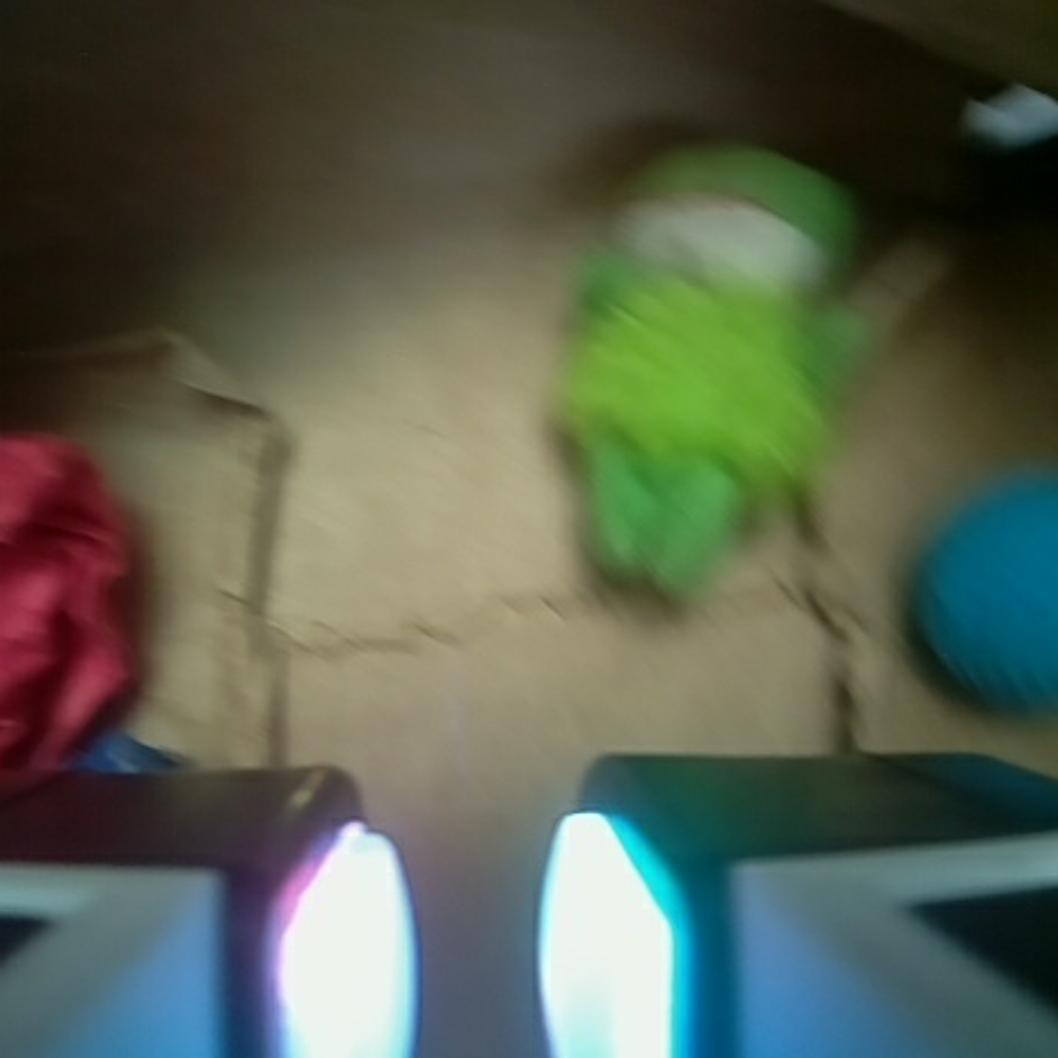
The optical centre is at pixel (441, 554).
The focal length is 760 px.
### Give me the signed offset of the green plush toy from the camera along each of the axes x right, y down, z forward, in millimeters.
[42, -32, 116]

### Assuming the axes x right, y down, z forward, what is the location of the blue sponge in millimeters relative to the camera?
[98, 6, 113]

